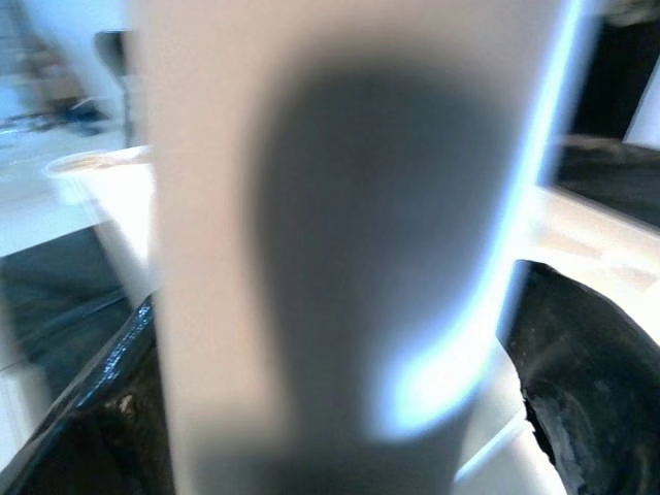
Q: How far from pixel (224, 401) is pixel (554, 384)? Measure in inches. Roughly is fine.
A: 2in
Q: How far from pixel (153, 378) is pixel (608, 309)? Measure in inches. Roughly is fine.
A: 3in
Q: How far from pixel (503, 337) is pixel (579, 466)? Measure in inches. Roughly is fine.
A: 1in
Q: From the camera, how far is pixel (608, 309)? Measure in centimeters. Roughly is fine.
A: Somewhere near 7cm.
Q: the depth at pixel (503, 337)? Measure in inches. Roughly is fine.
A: 3in.
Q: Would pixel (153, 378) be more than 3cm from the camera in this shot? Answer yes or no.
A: yes
